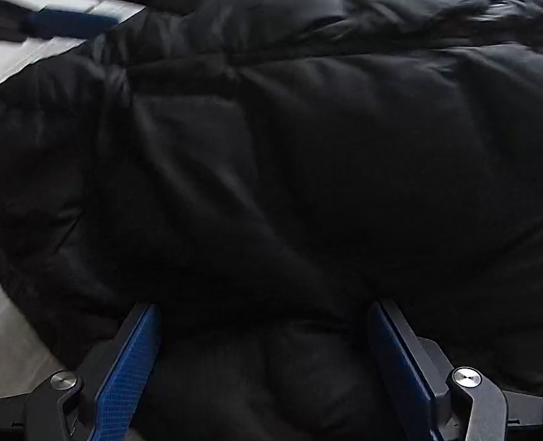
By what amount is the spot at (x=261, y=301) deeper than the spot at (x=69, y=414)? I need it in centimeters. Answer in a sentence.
Seen from the camera, the spot at (x=261, y=301) lies further off than the spot at (x=69, y=414) by about 5.9 cm.
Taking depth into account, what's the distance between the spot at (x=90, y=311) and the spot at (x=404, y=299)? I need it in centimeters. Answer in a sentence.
The direct distance between the spot at (x=90, y=311) and the spot at (x=404, y=299) works out to 11.5 cm.
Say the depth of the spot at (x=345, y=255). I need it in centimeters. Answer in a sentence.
From the lens, the spot at (x=345, y=255) is about 12.5 cm away.
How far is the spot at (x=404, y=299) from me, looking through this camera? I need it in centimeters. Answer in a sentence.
Looking through the camera, the spot at (x=404, y=299) is about 12.3 cm away.
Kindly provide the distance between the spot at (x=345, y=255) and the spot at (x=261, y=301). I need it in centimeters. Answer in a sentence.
A string stretched from the spot at (x=345, y=255) to the spot at (x=261, y=301) would measure 3.2 cm.
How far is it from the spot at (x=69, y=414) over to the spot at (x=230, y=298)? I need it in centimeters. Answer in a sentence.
Measured point to point, the spot at (x=69, y=414) and the spot at (x=230, y=298) are 6.9 cm apart.
